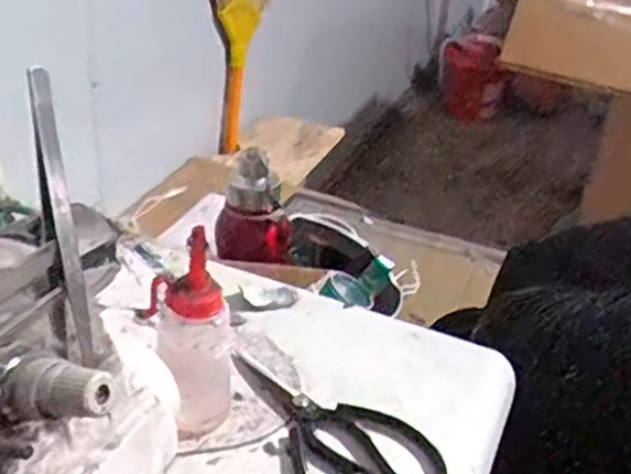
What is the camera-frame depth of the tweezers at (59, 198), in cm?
30.7
